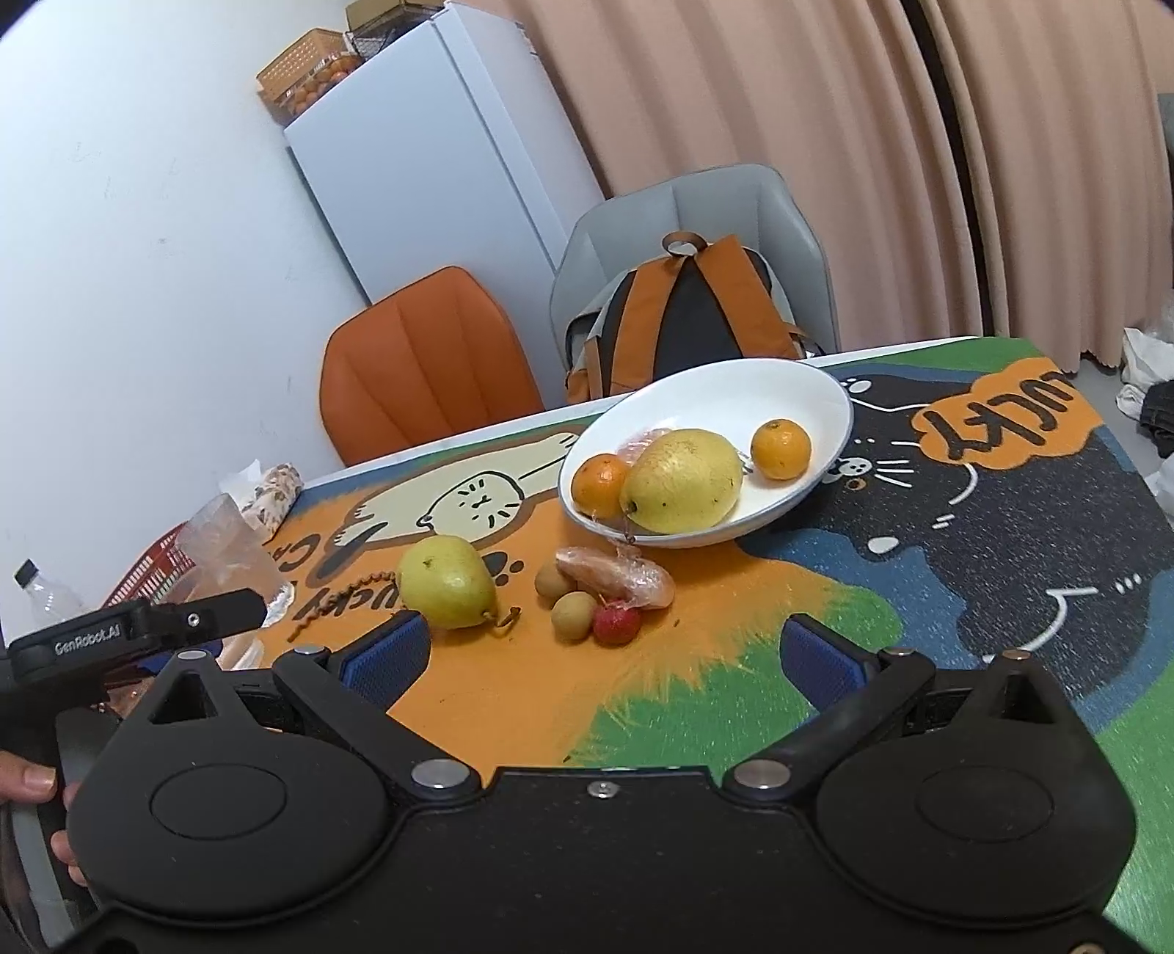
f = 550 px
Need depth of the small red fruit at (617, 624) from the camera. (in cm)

around 28.4 centimeters

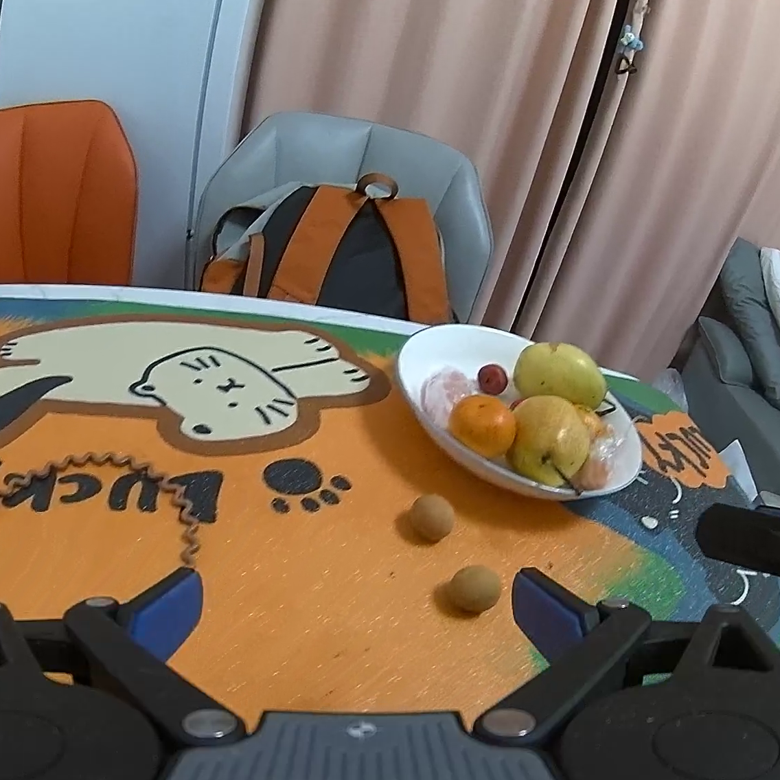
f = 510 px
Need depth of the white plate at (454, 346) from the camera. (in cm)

around 42.0 centimeters

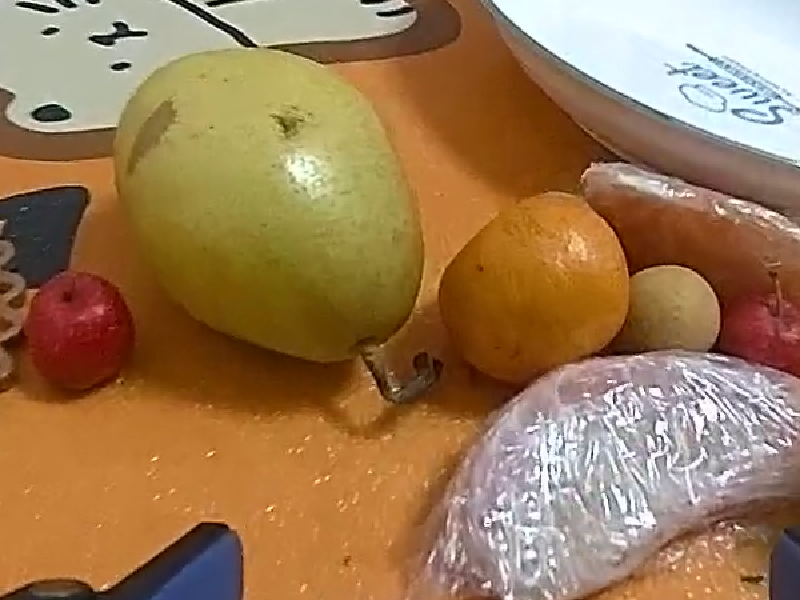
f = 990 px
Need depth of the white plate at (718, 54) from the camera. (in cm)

around 37.3 centimeters

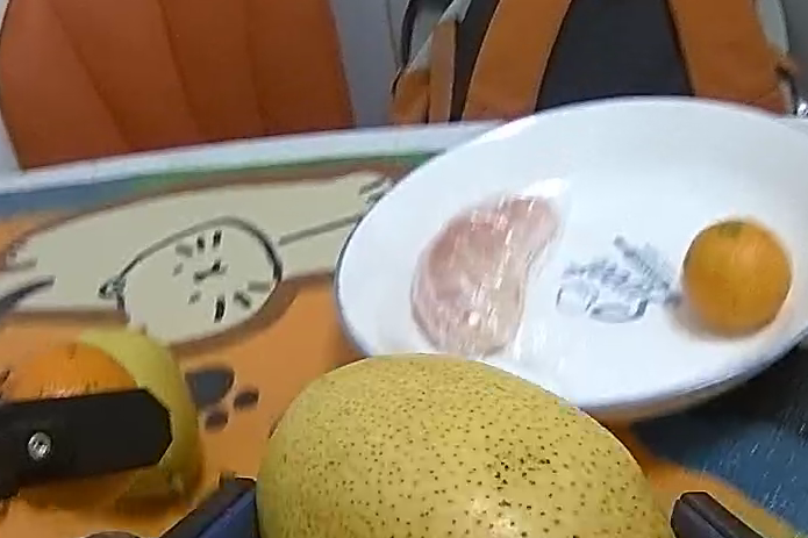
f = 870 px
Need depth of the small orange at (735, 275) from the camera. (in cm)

around 28.5 centimeters

